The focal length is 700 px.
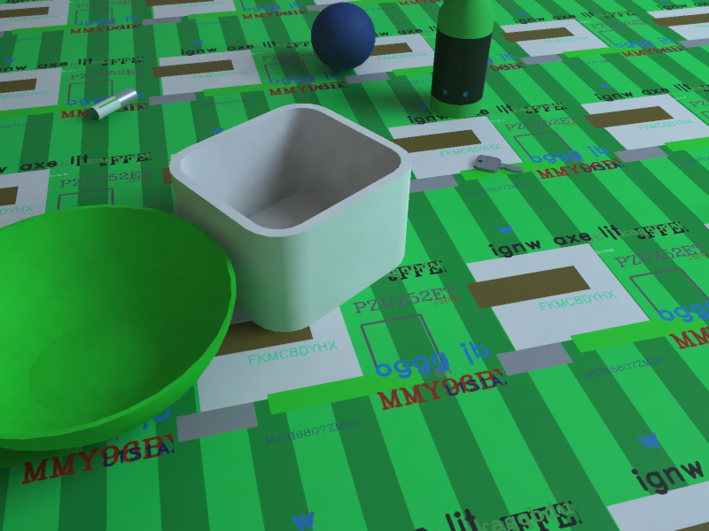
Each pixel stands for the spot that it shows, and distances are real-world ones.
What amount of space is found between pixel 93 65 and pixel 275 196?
34.0cm

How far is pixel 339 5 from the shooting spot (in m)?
0.726

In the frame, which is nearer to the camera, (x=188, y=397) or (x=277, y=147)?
(x=188, y=397)

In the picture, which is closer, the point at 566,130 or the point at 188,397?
the point at 188,397

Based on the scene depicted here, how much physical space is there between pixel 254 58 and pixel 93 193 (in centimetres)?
28.3

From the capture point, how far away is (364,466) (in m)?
0.394

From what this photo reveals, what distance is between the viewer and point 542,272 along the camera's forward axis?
521mm

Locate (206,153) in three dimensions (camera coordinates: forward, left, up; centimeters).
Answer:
(49.7, 10.5, 7.9)

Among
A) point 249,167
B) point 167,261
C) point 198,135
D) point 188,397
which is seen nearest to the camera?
point 188,397

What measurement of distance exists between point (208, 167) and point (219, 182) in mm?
18

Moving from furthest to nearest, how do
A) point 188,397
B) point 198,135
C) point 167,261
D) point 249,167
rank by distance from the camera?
point 198,135, point 249,167, point 167,261, point 188,397

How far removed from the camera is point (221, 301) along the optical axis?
43.4 cm

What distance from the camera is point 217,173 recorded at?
51.3 cm

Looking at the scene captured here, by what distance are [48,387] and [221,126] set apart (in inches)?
12.85

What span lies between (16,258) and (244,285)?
15.1 centimetres

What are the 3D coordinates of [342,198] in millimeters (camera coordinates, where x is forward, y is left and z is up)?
(564, 10, 54)

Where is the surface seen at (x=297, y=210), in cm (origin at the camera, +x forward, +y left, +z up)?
(56.9, 4.6, 4.5)

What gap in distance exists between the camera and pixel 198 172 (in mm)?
500

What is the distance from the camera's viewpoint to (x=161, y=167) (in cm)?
61.9

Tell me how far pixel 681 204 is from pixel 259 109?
40.0 cm

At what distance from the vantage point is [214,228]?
1.490 ft

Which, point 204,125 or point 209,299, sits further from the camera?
point 204,125

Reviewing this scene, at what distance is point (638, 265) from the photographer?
0.529m
